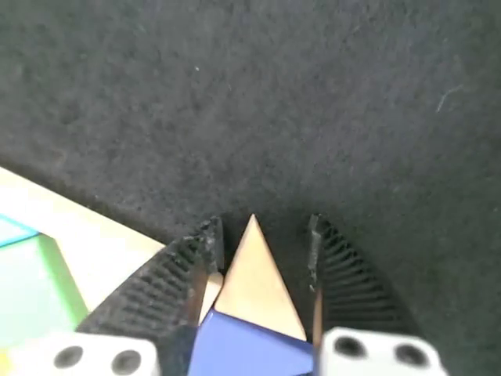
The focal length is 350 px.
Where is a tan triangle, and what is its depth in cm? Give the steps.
Position in the image: (254, 297)
Edge pixels: (215, 305), (280, 276)
Apparent span = √((280 − 215)² + (305 − 276)²) = 71 px
Real span ≈ 2.4 cm
Depth = focal length × real span ÷ apparent span = 350 × 2.4 ÷ 71 = 11.8 cm
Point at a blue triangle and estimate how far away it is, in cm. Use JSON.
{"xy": [233, 346], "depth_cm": 12.5}
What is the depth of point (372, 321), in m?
0.08
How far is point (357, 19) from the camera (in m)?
0.11
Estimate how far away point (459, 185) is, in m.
0.12
